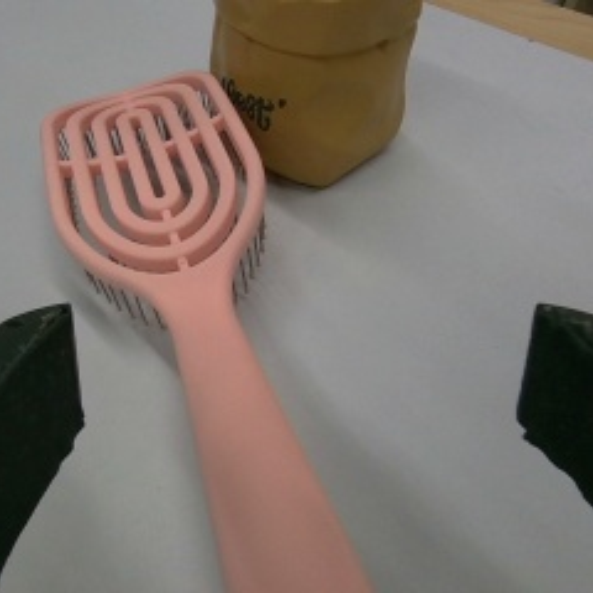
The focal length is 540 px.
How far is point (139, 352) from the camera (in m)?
0.180
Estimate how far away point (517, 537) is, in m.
0.137
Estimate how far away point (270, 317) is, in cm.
18.6
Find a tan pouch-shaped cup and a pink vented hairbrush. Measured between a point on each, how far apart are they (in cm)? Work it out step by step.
Tan pouch-shaped cup: at (307, 67), depth: about 18.6 cm
Pink vented hairbrush: at (151, 156), depth: about 19.4 cm
Difference in the image plane: about 6.2 cm
Depth difference = 19.4 - 18.6 = 0.8 cm
Total distance = sqrt(difference in the image plane^2 + depth difference^2) = sqrt(6.2^2 + 0.8^2) = 6.3 cm
